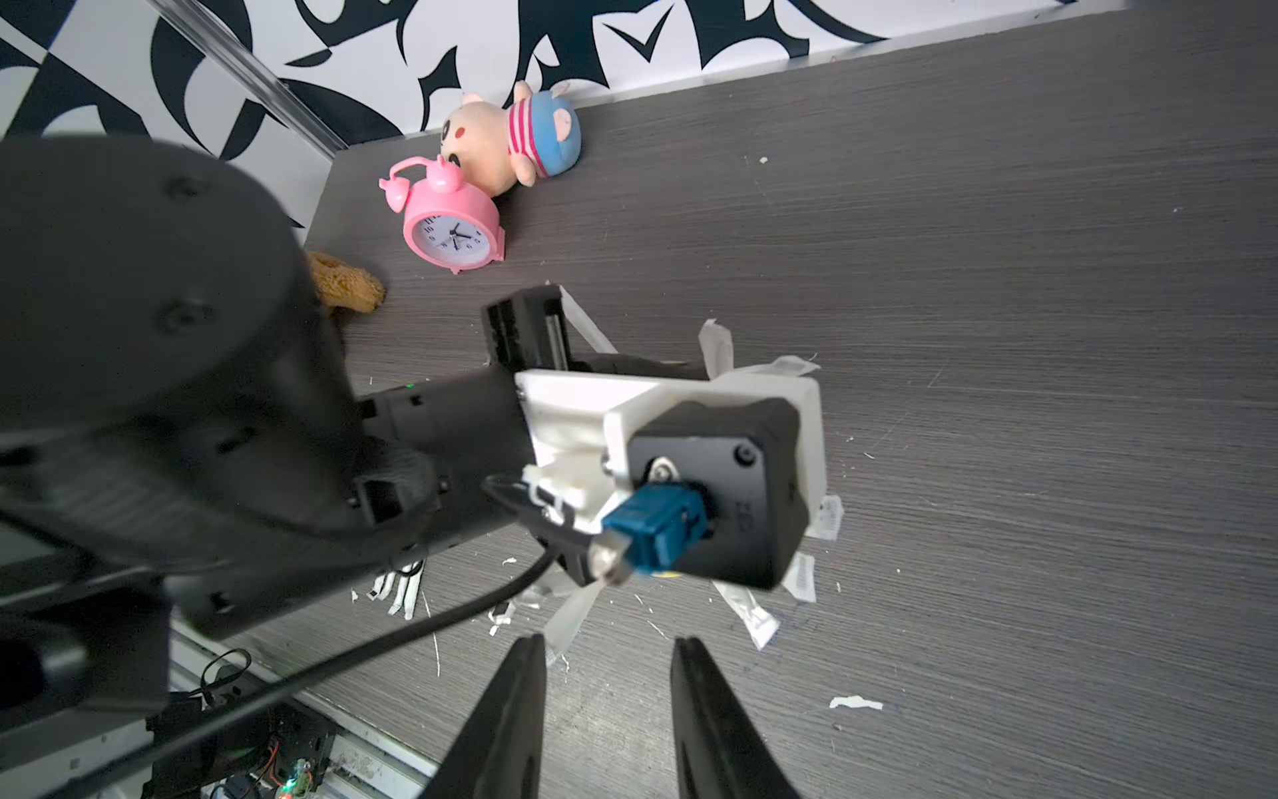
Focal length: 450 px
Question: The pink alarm clock is how far from the camera?
Answer: 19.9 inches or so.

Question: To grasp the pink alarm clock, what opening width is needed?
Answer: About 4.0 inches, judging by the image.

